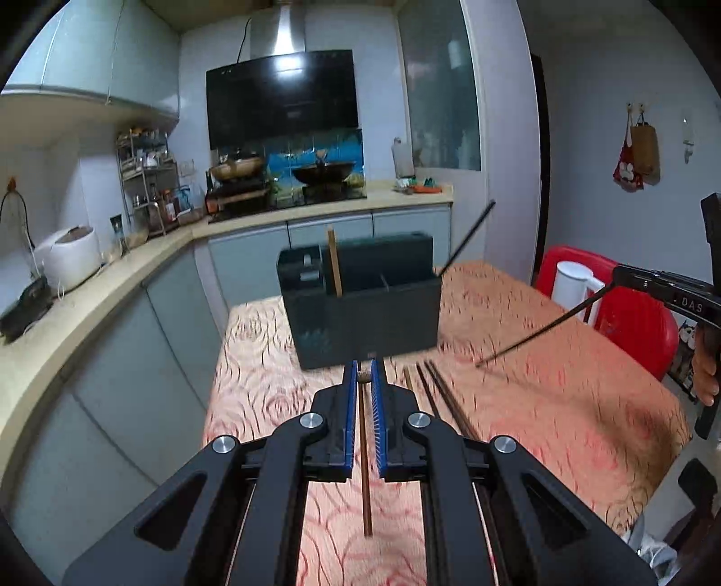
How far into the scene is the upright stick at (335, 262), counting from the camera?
0.312 metres
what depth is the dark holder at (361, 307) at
0.354 metres
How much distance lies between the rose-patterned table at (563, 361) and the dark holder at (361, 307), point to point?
0.327 metres
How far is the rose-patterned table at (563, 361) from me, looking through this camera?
0.338 metres
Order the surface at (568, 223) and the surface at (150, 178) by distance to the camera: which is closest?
The surface at (150, 178)
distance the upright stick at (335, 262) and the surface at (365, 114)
1.543 metres
